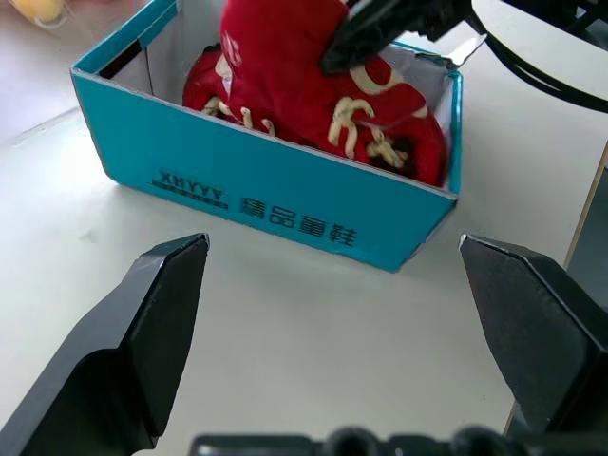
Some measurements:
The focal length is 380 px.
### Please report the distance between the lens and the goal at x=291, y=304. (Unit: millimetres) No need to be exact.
not in this picture

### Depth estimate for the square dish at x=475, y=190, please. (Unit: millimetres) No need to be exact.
not visible

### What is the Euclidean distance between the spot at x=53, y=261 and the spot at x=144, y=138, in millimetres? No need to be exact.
92 mm

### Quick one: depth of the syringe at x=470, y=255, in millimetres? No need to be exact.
not visible

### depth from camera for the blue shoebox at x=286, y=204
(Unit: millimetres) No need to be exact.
216 mm

